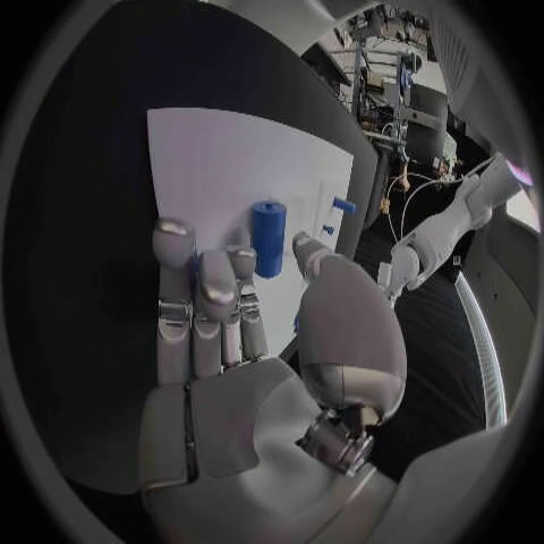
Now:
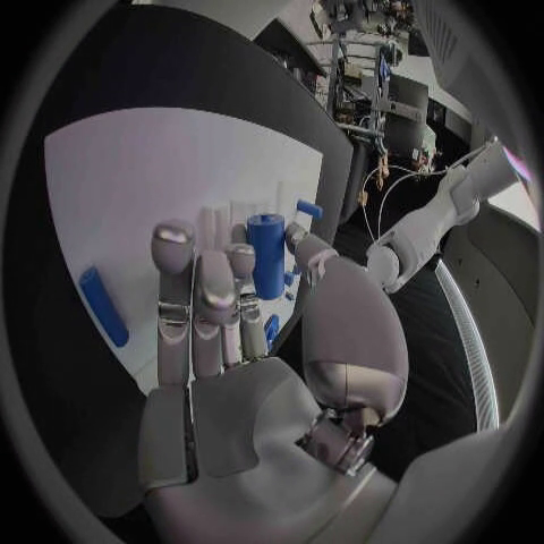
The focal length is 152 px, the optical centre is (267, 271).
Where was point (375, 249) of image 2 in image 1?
[398, 249]
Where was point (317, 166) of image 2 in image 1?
[348, 167]
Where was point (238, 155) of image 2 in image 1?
[298, 152]
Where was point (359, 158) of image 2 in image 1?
[382, 165]
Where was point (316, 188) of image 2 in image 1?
[347, 188]
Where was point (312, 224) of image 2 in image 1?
[342, 221]
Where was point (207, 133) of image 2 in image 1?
[280, 131]
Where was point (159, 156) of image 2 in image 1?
[250, 140]
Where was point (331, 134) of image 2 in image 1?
[359, 141]
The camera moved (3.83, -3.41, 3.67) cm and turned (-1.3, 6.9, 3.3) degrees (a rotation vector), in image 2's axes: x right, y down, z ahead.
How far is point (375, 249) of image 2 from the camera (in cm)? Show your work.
In image 1: (398, 249)
Lens distortion: too large to triangulate
Estimated depth ≈ 29.5 cm
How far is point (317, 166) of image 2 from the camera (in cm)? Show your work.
In image 1: (348, 167)
Lens distortion: too large to triangulate
Estimated depth ≈ 27.1 cm
